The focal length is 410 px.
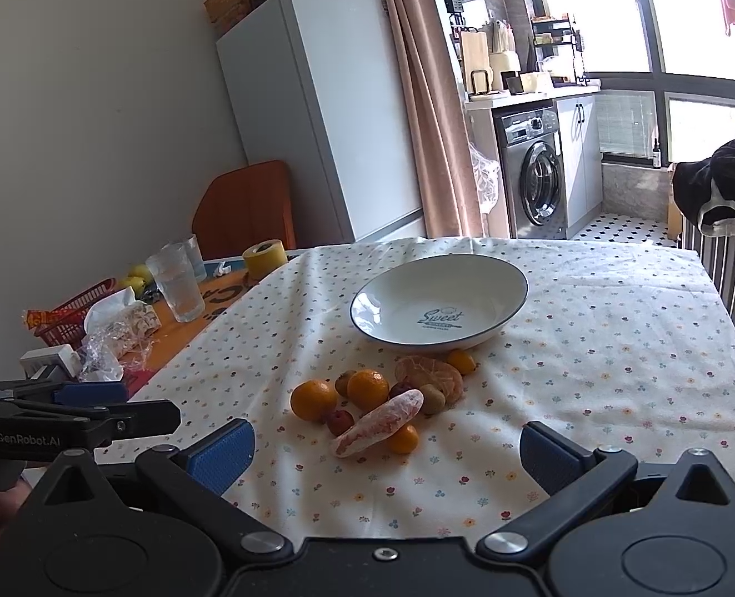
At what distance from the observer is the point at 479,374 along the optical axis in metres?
0.386

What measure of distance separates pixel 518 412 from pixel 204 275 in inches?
29.71

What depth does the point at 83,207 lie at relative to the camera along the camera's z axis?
1.163m

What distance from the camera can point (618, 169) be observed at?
2.385 metres

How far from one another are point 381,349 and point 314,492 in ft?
0.647

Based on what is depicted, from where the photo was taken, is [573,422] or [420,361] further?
[420,361]

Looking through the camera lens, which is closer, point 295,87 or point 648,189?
point 295,87

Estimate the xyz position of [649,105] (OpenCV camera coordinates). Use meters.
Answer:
(1.839, -1.323, 2.063)

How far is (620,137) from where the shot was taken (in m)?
2.337

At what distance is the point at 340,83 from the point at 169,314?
0.837 meters

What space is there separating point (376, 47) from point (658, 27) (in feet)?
6.682

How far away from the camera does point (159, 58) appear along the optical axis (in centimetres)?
121.1

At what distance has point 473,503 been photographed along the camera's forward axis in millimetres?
263

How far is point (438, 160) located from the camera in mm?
1379

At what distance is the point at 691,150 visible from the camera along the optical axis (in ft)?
6.447

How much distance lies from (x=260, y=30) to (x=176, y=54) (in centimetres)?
40.3

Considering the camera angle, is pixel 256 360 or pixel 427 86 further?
pixel 427 86

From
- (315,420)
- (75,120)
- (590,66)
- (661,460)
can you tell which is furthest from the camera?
(590,66)

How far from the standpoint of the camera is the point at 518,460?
0.278 m

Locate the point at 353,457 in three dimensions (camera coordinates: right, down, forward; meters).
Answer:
(-0.013, 0.134, 0.333)

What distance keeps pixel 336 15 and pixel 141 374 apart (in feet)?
3.721

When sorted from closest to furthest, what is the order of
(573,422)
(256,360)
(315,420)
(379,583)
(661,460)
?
(379,583) < (661,460) < (573,422) < (315,420) < (256,360)

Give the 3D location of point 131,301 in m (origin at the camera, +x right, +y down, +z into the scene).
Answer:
(-0.442, -0.001, 0.687)
